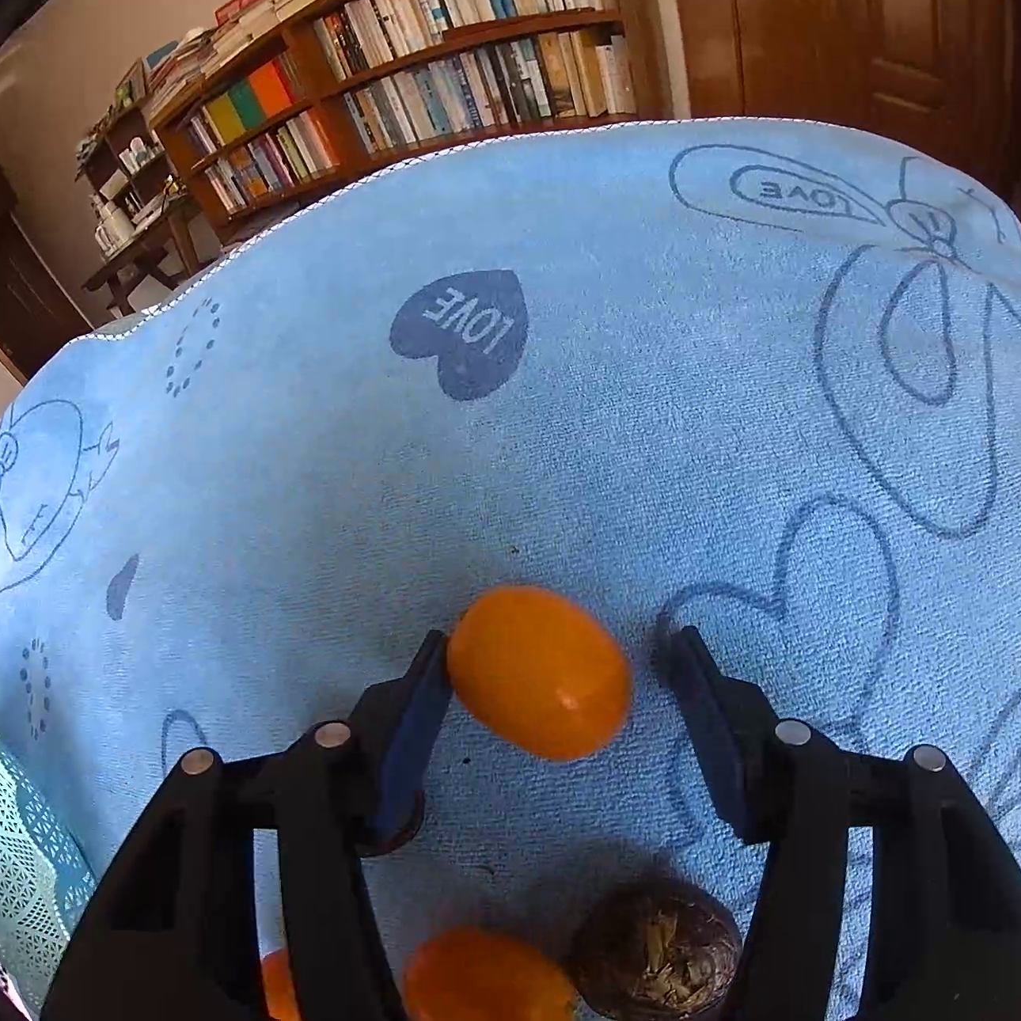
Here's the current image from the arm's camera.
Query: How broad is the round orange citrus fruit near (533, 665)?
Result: 4.3 cm
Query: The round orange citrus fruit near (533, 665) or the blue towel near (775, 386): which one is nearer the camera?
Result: the round orange citrus fruit
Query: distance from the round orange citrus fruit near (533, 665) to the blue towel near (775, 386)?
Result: 12.1 cm
